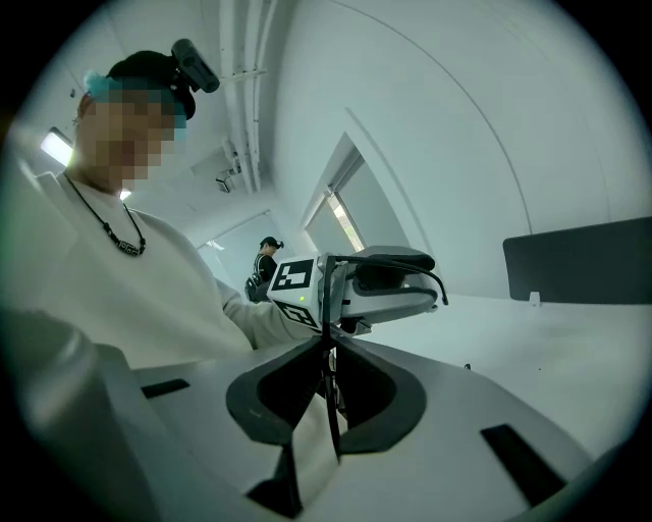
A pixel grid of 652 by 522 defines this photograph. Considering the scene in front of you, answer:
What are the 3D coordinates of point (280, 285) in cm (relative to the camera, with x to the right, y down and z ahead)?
(-5.9, 3.2, 18.5)

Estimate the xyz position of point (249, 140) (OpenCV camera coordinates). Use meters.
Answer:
(-0.974, -1.471, 1.477)

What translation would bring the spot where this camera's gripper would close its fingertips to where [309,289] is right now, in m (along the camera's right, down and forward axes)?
(-0.015, -0.020, 0.064)

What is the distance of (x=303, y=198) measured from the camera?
1726 millimetres

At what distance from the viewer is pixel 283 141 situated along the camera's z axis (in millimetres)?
1439

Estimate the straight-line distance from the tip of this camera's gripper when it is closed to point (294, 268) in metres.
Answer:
0.11

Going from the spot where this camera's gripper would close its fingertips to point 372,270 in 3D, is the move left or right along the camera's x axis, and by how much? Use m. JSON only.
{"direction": "right", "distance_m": 0.065}

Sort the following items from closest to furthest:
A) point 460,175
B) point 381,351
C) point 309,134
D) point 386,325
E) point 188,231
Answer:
point 381,351, point 460,175, point 386,325, point 309,134, point 188,231

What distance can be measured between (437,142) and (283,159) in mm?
1776

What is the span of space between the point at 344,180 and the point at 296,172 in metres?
0.62

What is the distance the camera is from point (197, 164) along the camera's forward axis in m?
2.02

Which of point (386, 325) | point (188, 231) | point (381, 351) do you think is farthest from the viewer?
point (188, 231)

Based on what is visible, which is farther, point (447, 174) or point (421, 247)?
point (421, 247)

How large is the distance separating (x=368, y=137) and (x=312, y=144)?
0.60 m

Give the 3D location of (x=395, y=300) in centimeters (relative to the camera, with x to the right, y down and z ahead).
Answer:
(6.6, 4.0, 14.1)

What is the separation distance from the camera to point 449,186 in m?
0.48

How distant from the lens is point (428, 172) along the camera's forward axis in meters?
0.53

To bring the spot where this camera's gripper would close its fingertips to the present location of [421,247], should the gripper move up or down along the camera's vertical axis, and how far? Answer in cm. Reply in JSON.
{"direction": "up", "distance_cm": 12.0}

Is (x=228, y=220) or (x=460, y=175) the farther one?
(x=228, y=220)

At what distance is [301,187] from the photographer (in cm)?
162.4

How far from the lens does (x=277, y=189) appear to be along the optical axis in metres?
2.48

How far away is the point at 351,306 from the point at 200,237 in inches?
116.96

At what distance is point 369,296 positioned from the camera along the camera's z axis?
0.16 metres

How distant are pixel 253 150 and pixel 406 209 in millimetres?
2020

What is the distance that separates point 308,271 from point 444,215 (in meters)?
0.68

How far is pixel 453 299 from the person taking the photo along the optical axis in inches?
22.90

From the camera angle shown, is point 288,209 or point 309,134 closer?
point 309,134
